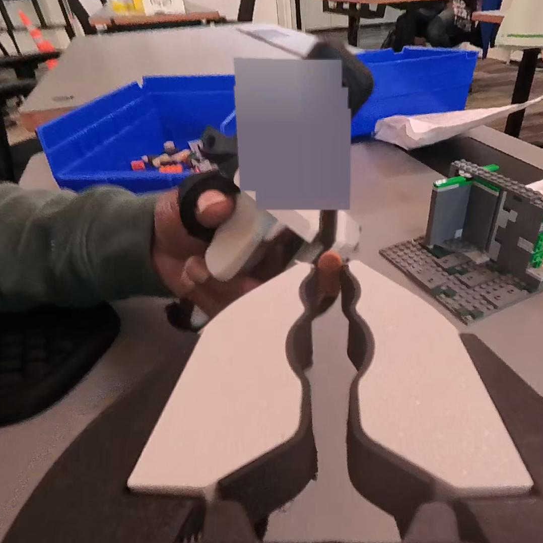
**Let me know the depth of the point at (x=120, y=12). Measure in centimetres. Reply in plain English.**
Around 278.5 centimeters.

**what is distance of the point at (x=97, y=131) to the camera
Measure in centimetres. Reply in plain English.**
It's about 60.1 centimeters away.

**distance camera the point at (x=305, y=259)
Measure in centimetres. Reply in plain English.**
Around 18.8 centimeters.

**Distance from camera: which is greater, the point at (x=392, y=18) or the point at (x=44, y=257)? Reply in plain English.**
My answer is the point at (x=392, y=18).

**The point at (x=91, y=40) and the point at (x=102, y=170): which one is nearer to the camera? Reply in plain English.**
The point at (x=102, y=170), I think.

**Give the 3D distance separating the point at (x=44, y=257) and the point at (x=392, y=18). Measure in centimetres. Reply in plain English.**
About 576.8 centimeters.

